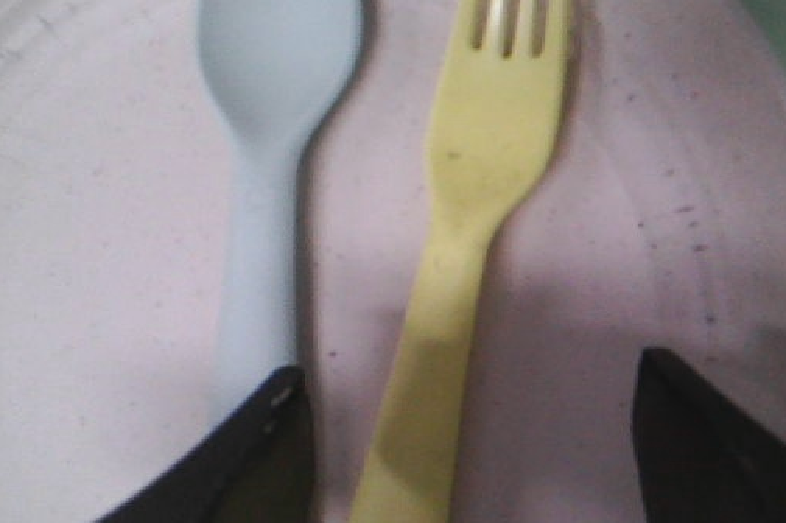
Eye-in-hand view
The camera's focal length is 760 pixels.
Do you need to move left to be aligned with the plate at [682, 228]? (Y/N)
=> N
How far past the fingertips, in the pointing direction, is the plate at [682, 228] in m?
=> 0.037
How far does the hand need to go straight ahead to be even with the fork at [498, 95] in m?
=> 0.046
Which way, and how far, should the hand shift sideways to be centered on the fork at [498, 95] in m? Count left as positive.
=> -0.003
